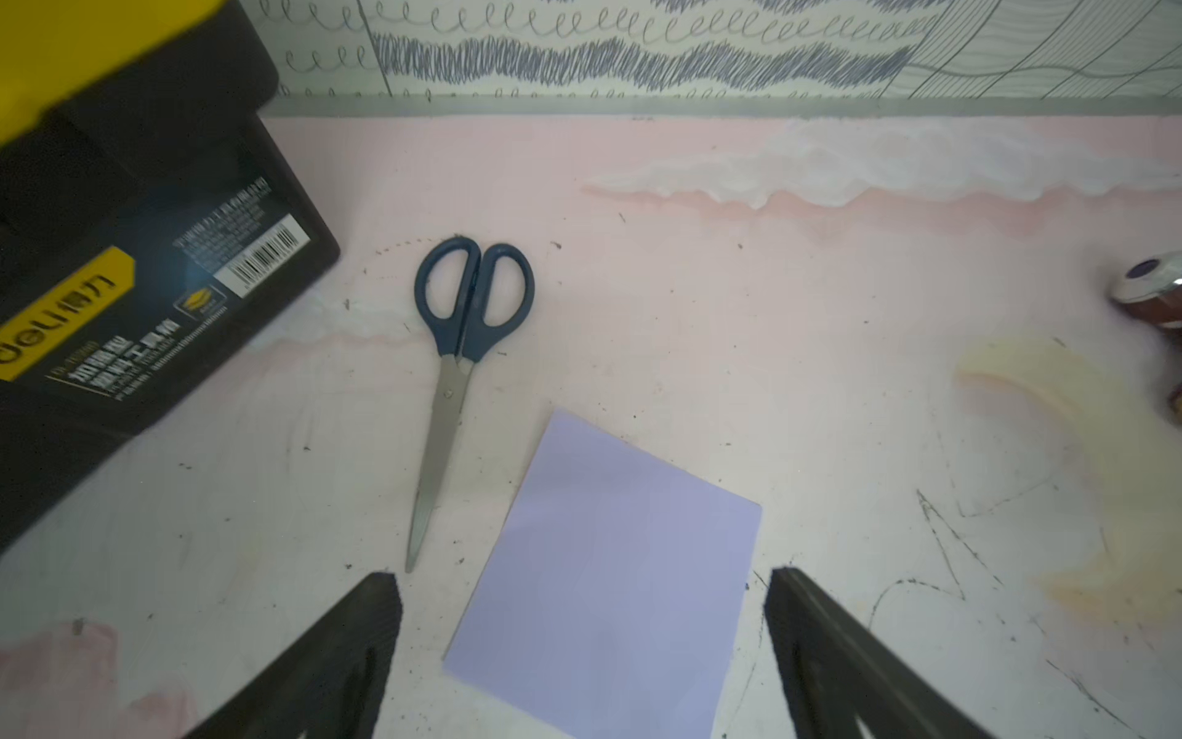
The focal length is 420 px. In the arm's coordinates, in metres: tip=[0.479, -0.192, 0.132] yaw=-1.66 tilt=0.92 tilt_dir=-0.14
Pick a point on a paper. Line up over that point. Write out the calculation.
Paper: pixel (601, 619)
Going straight down, the gripper lands at: (565, 582)
Offset right in the image ≈ 0.016 m
Offset up in the image ≈ -0.015 m
Image right, in the arm's axes = (cos(yaw), sin(yaw)) = (cos(-1.66), sin(-1.66)) = (-0.089, -0.996)
Image up, in the arm's axes = (-sin(yaw), cos(yaw)) = (0.996, -0.089)
Move = offset right × image right + offset up × image up = 0.016 × (-0.089, -0.996) + (-0.015) × (0.996, -0.089) = (-0.016, -0.015) m
Goal = tip + move = (0.479, -0.192) + (-0.016, -0.015) = (0.463, -0.207) m
Distance to move = √((-0.016)² + (-0.015)²) = 0.022 m
Lined up before the move (within 0.02 m)? 0.022 ≥ 0.02, so no
